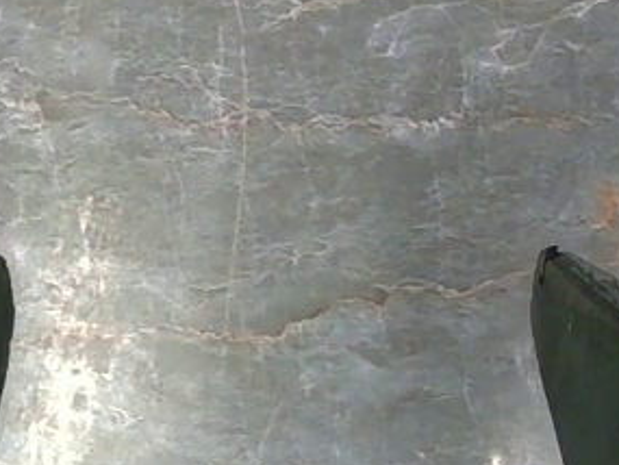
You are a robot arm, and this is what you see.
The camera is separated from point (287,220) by 267 millimetres.
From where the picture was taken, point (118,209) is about 274 millimetres away.
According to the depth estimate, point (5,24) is 280 millimetres from the camera.
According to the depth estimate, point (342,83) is 266 millimetres from the camera.
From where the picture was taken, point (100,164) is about 275 millimetres away.
